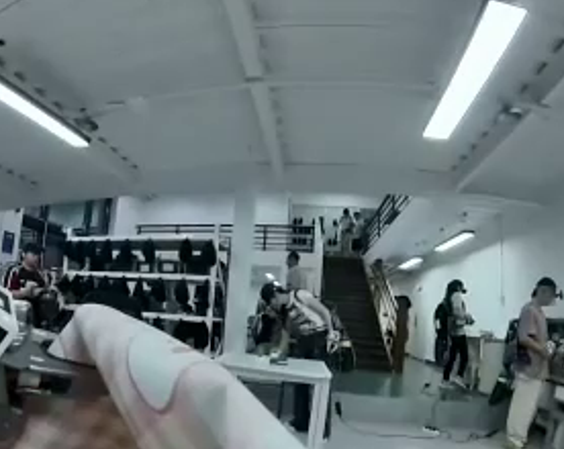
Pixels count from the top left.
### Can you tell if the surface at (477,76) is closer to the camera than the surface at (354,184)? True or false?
true

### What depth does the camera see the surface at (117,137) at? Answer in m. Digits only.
3.2

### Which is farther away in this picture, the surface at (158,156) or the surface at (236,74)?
surface at (158,156)

